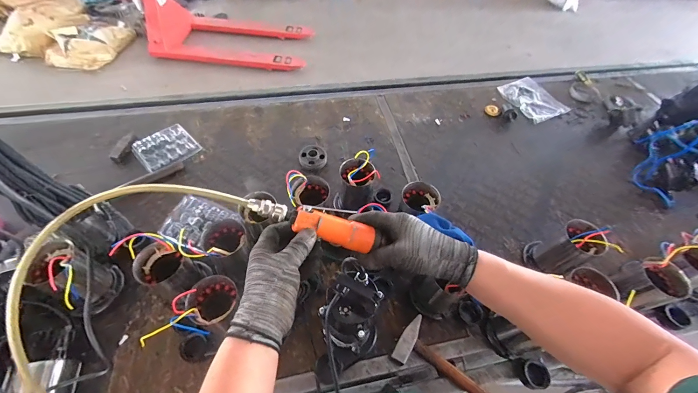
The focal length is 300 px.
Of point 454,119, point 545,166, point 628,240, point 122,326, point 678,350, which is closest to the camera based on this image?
point 678,350

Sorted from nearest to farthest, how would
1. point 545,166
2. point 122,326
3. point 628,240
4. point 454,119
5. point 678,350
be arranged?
point 678,350 < point 122,326 < point 628,240 < point 545,166 < point 454,119

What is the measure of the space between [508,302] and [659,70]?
5.807 feet

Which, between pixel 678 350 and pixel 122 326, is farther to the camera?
pixel 122 326

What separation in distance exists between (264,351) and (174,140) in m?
0.889

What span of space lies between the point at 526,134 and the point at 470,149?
0.895ft

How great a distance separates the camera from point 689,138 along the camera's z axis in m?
1.094

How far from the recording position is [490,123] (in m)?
1.168

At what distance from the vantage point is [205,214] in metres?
0.830

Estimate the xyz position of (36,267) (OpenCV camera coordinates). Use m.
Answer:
(-0.613, 0.140, 0.587)

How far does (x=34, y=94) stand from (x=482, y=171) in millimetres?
2674

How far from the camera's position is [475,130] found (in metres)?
1.145

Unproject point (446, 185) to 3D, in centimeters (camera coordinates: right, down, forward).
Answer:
(32.0, -3.6, 98.4)

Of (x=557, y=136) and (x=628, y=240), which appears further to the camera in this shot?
(x=557, y=136)

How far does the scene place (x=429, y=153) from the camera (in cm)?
105.4

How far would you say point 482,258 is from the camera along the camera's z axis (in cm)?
39.5

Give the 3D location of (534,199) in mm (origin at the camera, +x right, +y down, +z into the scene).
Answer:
(603, 8, 972)

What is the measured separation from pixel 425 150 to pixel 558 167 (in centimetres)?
47.0

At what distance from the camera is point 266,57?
2.486m

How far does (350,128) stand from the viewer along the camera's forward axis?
1093mm

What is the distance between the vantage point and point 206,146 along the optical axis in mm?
1004

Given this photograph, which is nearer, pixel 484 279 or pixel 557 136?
pixel 484 279

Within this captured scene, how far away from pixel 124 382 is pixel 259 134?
763 mm
